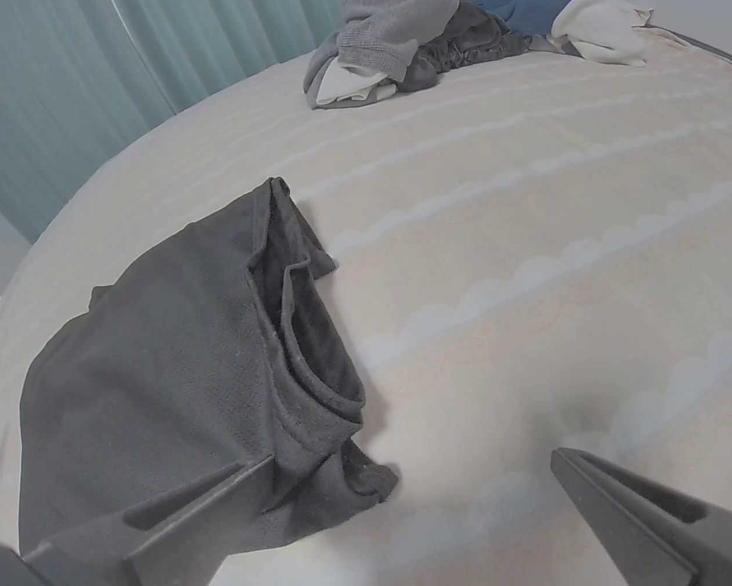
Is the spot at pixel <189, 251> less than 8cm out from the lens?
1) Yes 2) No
2
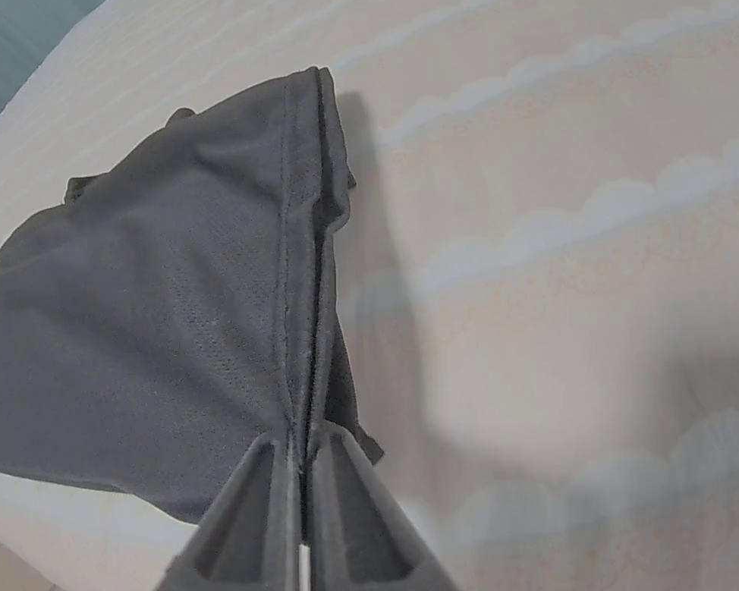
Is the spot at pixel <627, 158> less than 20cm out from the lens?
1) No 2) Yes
2
